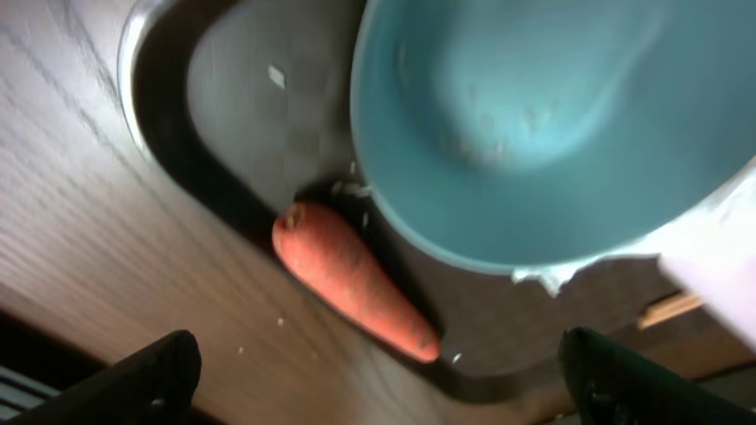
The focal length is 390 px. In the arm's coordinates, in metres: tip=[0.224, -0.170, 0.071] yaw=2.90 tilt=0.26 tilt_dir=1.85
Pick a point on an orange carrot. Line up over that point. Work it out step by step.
Orange carrot: at (321, 249)
Where the gripper would land: (354, 174)
Gap right in the picture ~ -0.014 m
Gap up in the picture ~ -0.015 m
Picture right, in the arm's axes = (cos(yaw), sin(yaw)) = (cos(2.90), sin(2.90)) = (-0.971, 0.239)
Picture up, in the arm's axes = (-sin(yaw), cos(yaw)) = (-0.239, -0.971)
Move = gap right * picture right + gap up * picture up = -0.014 * (-0.971, 0.239) + (-0.015) * (-0.239, -0.971) = (0.017, 0.011) m
Target = tip + move = (0.224, -0.170) + (0.017, 0.011) = (0.241, -0.159) m
Length of the move = sqrt(0.017**2 + 0.011**2) = 0.02025 m
Lined up before moving (within 0.02 m)? 0.02025 >= 0.02, so no
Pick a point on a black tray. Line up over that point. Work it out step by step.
Black tray: at (272, 155)
Where the gripper would land: (354, 174)
Gap right in the picture ~ -0.031 m
Gap up in the picture ~ 0.011 m
Picture right, in the arm's axes = (cos(yaw), sin(yaw)) = (cos(2.90), sin(2.90)) = (-0.971, 0.239)
Picture up, in the arm's axes = (-sin(yaw), cos(yaw)) = (-0.239, -0.971)
Move = gap right * picture right + gap up * picture up = -0.031 * (-0.971, 0.239) + 0.011 * (-0.239, -0.971) = (0.027, -0.018) m
Target = tip + move = (0.224, -0.170) + (0.027, -0.018) = (0.251, -0.188) m
Length of the move = sqrt(0.027**2 + (-0.018)**2) = 0.032 m
Lined up before moving (within 0.02 m)? 0.032 >= 0.02, so no
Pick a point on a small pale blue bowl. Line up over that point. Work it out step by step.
Small pale blue bowl: at (555, 113)
Where the gripper would land: (354, 174)
Gap right in the picture ~ 0.076 m
Gap up in the picture ~ 0.026 m
Picture right, in the arm's axes = (cos(yaw), sin(yaw)) = (cos(2.90), sin(2.90)) = (-0.971, 0.239)
Picture up, in the arm's axes = (-sin(yaw), cos(yaw)) = (-0.239, -0.971)
Move = gap right * picture right + gap up * picture up = 0.076 * (-0.971, 0.239) + 0.026 * (-0.239, -0.971) = (-0.080, -0.007) m
Target = tip + move = (0.224, -0.170) + (-0.080, -0.007) = (0.144, -0.177) m
Length of the move = sqrt((-0.080)**2 + (-0.007)**2) = 0.080 m
Lined up before moving (within 0.02 m)? 0.080 >= 0.02, so no
